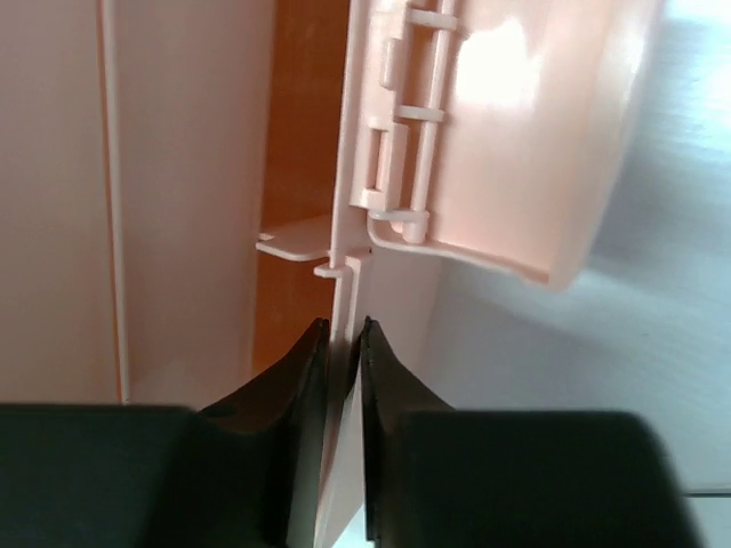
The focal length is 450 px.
Depth estimate for the spot at 616,232, please.
(1) 120 mm (2) 59 mm (3) 84 mm (4) 170 mm
(4)
The spot at 684,254 — depth?
(1) 87 mm (2) 159 mm
(2)
Distance of the spot at 713,45 from the lens?
(1) 143 mm (2) 69 mm
(1)
Do you think the spot at 504,345 or the spot at 696,408 is closer to the camera?
(1) the spot at 504,345 (2) the spot at 696,408
(2)
Tell me how far it is between the spot at 696,408 and the spot at 329,365.
(1) 144 mm (2) 216 mm
(1)
Determine whether the spot at 329,365 is positioned farther from the camera than the spot at 711,281.
(1) Yes (2) No
(2)
How far would I have to move to get from the spot at 616,232 to the spot at 713,45 in a straight line?
(1) 66 mm (2) 43 mm
(1)
